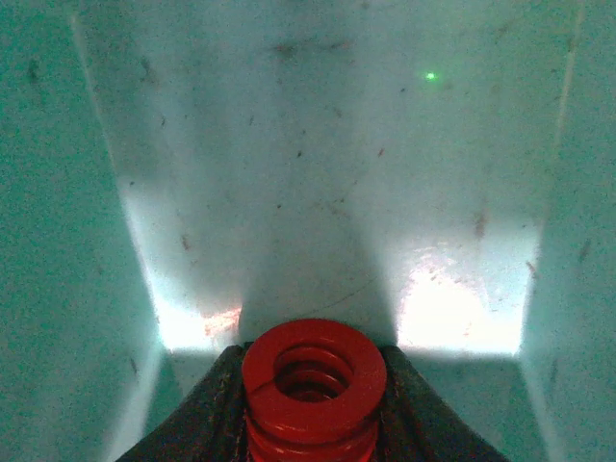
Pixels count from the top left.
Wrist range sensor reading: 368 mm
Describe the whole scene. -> The camera looks down into a teal bin with scuffed, marked surfaces and nothing visible lying inside it. A red ribbed cylinder with a hole in its end sticks up from the bottom edge of the view. Bright patches of light reflect off the bin on both sides of it, and a small green dot glows near the top right.
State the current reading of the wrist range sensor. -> The wrist range sensor reads 368 mm.
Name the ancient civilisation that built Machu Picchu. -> Machu Picchu was built by the Inca civilisation.
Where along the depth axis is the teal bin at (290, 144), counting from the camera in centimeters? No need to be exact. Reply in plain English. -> The camera is 7 centimeters from the teal bin at (290, 144).
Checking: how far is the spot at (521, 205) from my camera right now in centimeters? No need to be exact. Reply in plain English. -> Around 8 centimeters.
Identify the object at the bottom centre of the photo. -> It is a red, ribbed, cylindrical part with a round opening in its end, which looks like a suction cup.
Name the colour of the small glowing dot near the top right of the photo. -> The small glowing dot is bright green.
